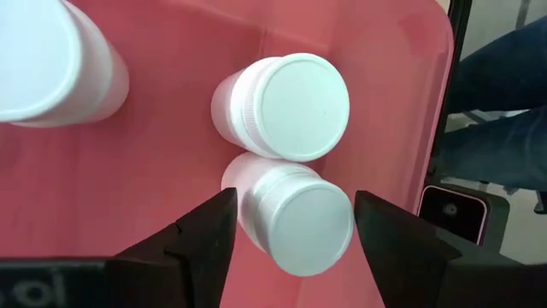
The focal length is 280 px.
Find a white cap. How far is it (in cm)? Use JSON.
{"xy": [297, 103], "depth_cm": 9.0}
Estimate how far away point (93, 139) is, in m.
0.133
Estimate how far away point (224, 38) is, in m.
0.148
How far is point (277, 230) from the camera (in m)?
0.095
